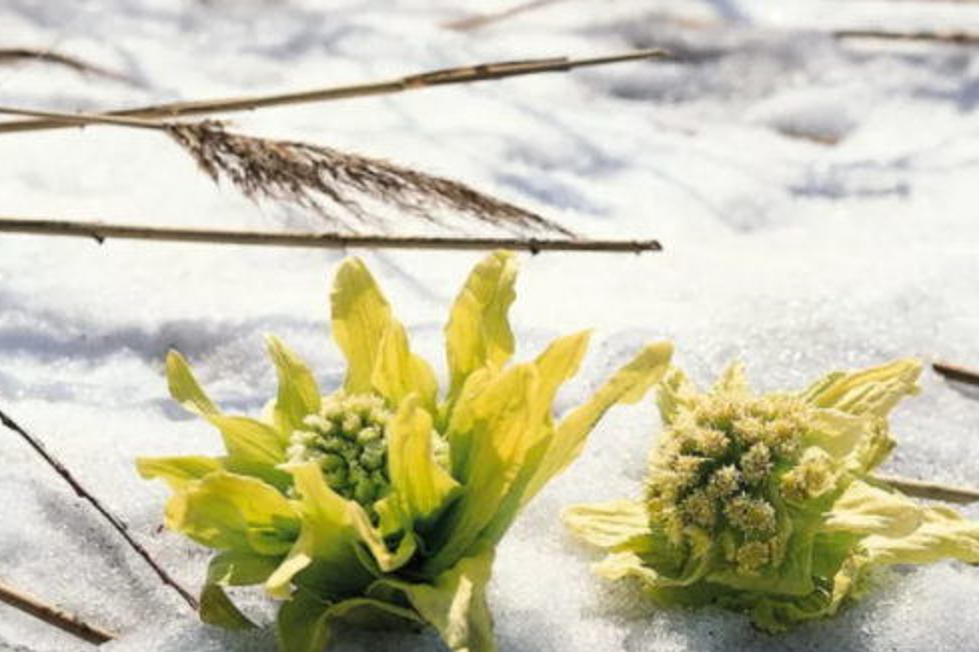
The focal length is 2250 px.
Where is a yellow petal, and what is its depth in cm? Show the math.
Pixel: (481, 321)
Edges: (455, 397), (503, 253)
Apparent size = √((503 - 455)² + (397 - 253)²) = 152 px
Actual size ≈ 3.2 cm
Distance from the camera = focal length · actual size / apparent size = 2250 · 3.2 / 152 = 47.4 cm
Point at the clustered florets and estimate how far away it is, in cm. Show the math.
Pixel: (735, 475)
Edges: (669, 543), (805, 405)
Apparent size = √((805 - 669)² + (543 - 405)²) = 194 px
Actual size ≈ 4.1 cm
Distance from the camera = focal length · actual size / apparent size = 2250 · 4.1 / 194 = 47.6 cm
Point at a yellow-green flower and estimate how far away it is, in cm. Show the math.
Pixel: (383, 473)
Edges: (203, 593), (667, 345)
Apparent size = √((667 - 203)² + (593 - 345)²) = 526 px
Actual size ≈ 10.6 cm
Distance from the camera = focal length · actual size / apparent size = 2250 · 10.6 / 526 = 45.3 cm
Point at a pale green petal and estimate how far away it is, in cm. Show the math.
Pixel: (485, 459)
Edges: (437, 573), (521, 365)
Apparent size = √((521 - 437)² + (573 - 365)²) = 224 px
Actual size ≈ 4.5 cm
Distance from the camera = focal length · actual size / apparent size = 2250 · 4.5 / 224 = 45.2 cm
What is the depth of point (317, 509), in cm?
43.8
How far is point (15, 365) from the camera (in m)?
0.615
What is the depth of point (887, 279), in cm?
63.2
